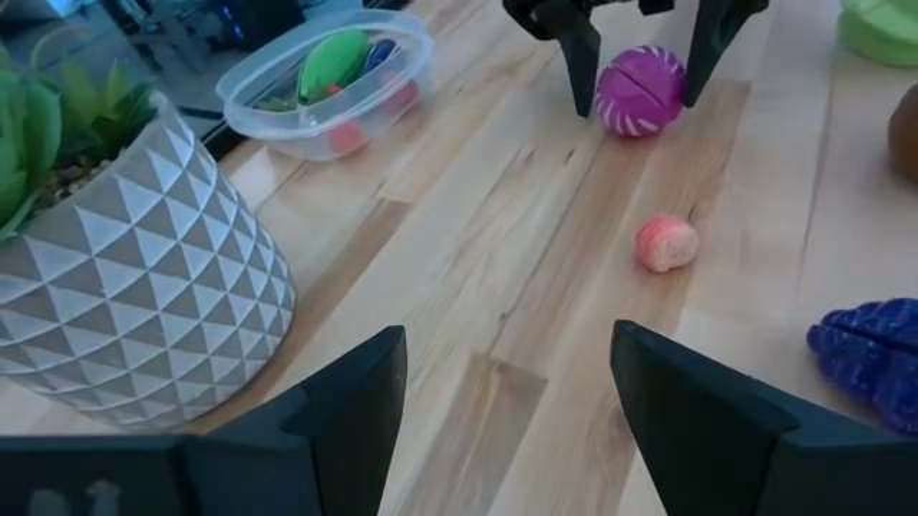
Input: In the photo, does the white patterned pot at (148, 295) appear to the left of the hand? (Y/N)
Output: Y
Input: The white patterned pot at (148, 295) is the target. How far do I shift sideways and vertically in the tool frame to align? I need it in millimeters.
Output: left by 141 and down by 23
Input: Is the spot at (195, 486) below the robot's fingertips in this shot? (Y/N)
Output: Y
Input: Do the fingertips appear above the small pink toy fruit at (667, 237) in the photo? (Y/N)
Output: N
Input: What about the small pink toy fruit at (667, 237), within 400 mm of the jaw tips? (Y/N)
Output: Y
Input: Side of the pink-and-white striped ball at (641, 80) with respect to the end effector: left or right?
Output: right
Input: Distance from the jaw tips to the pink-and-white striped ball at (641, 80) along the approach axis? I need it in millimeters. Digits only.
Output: 208
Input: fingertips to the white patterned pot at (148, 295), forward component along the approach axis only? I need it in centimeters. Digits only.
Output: 7.8
